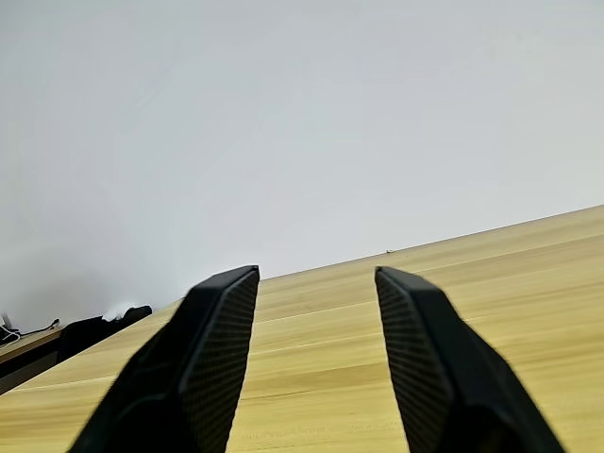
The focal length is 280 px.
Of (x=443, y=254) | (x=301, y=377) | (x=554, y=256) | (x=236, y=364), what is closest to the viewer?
(x=236, y=364)

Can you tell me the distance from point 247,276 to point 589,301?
1.366ft

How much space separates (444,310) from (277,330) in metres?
0.41

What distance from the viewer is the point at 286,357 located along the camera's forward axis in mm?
365

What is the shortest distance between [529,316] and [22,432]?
2.031 ft

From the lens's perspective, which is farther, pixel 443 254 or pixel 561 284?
pixel 443 254

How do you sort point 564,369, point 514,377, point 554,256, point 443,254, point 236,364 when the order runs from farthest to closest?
point 443,254 > point 554,256 > point 564,369 > point 236,364 > point 514,377

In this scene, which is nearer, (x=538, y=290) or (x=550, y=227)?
(x=538, y=290)

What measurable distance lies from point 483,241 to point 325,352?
0.49 metres

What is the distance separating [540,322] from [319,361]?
0.24 meters

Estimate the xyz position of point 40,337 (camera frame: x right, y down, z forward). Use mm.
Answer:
(-832, 290, 886)

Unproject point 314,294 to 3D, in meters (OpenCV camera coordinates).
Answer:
(0.017, 0.101, 0.571)

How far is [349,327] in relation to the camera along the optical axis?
1.323 ft

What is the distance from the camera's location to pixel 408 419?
2.85 inches

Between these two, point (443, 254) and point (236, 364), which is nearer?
point (236, 364)

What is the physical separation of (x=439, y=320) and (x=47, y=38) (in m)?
1.20

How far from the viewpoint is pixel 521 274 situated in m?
0.43

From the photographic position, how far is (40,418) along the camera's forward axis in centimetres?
36.4

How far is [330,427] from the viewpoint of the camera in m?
0.24

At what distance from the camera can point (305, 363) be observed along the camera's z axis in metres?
0.34

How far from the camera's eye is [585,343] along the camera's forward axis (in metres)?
0.26

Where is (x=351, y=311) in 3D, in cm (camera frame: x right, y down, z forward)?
(7.2, 10.7, 45.4)

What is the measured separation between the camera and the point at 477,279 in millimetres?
454
